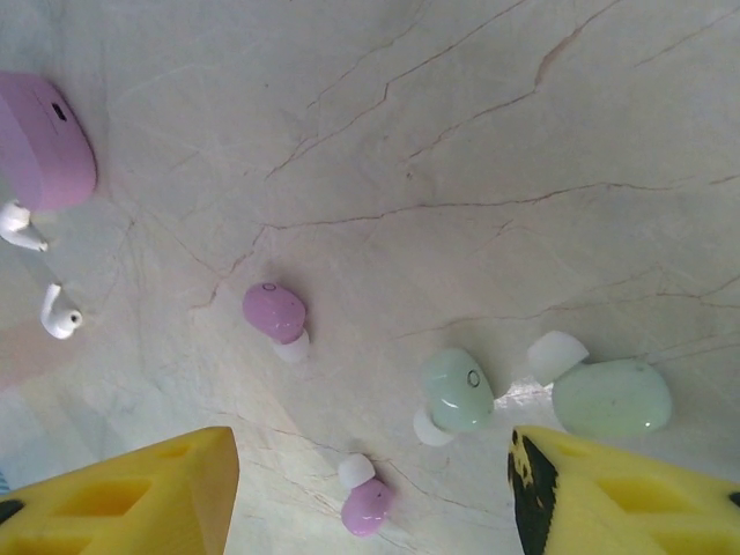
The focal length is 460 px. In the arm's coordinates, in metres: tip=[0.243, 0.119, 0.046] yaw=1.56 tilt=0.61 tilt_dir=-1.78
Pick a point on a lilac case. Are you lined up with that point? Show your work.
Lilac case: at (41, 139)
Going straight down, the gripper lands at: (439, 381)
Error right in the picture: about -0.168 m
Error up in the picture: about 0.057 m
Picture right, in the arm's axes = (cos(yaw), sin(yaw)) = (cos(1.56), sin(1.56)) = (0.011, 1.000)
Picture up, in the arm's axes = (-sin(yaw), cos(yaw)) = (-1.000, 0.011)
Move = error right * picture right + error up * picture up = -0.168 * (0.011, 1.000) + 0.057 * (-1.000, 0.011) = (-0.059, -0.167) m
Target = tip + move = (0.243, 0.119) + (-0.059, -0.167) = (0.184, -0.048) m
Distance to move = sqrt((-0.059)^2 + (-0.167)^2) = 0.177 m
Lined up (within 0.02 m)? 0.177 >= 0.02, so no
